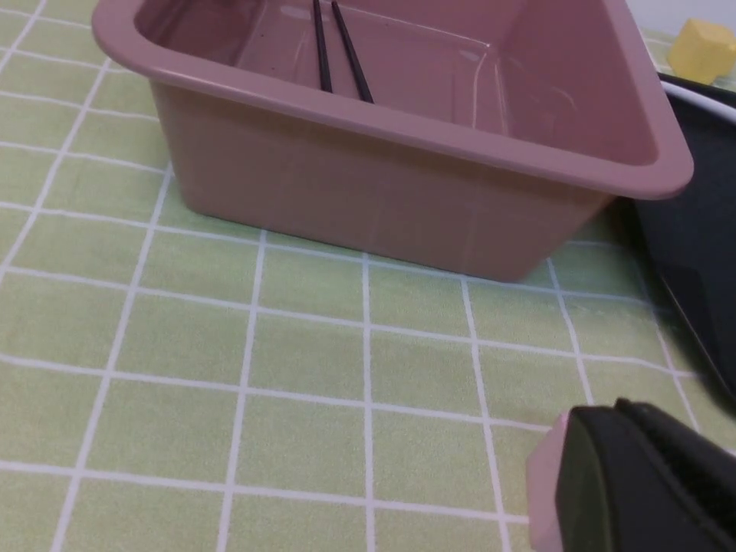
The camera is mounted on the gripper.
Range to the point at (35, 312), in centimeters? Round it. ~25 centimeters
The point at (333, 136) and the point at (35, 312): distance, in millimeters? ~127 millimeters
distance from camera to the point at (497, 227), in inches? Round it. ~11 inches
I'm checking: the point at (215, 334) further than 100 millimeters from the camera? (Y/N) Y
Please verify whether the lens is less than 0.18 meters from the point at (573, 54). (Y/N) N
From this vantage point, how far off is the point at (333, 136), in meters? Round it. ~0.25 meters
